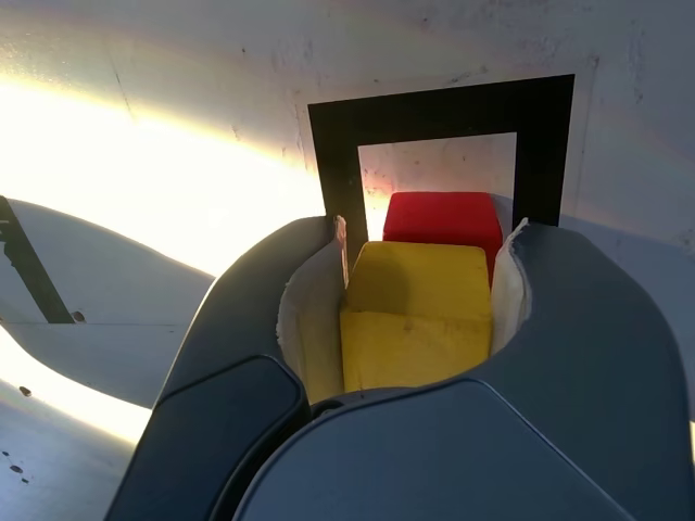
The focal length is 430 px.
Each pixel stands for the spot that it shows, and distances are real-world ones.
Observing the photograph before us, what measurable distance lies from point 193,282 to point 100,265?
55mm

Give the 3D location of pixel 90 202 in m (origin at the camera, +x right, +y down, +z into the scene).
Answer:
(-0.127, -0.029, 0.210)

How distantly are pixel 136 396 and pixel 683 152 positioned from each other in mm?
321

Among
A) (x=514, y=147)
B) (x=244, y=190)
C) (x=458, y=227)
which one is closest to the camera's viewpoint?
(x=458, y=227)

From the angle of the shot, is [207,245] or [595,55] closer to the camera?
[595,55]

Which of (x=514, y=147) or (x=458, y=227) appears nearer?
(x=458, y=227)

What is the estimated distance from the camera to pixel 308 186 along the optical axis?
0.606ft

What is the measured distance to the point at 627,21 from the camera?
0.137 m

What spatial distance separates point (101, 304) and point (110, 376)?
61 mm

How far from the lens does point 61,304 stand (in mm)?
251

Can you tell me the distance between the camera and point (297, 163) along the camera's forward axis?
0.592ft

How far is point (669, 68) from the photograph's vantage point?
14.1cm

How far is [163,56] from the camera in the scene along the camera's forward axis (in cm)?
16.9

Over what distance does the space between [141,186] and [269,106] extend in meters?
0.077

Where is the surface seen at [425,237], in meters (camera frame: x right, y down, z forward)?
(0.027, -0.008, 0.142)

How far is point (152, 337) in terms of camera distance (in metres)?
0.250

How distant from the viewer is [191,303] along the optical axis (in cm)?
23.1

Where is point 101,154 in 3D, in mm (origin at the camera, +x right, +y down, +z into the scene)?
(-113, -49, 195)

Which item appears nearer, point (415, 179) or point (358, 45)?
point (358, 45)

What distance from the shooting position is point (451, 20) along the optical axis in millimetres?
145

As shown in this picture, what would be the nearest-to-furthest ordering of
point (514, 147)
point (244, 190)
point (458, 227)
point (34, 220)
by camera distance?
point (458, 227) → point (514, 147) → point (244, 190) → point (34, 220)

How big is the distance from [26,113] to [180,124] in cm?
7.6

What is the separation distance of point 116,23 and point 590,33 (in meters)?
0.175
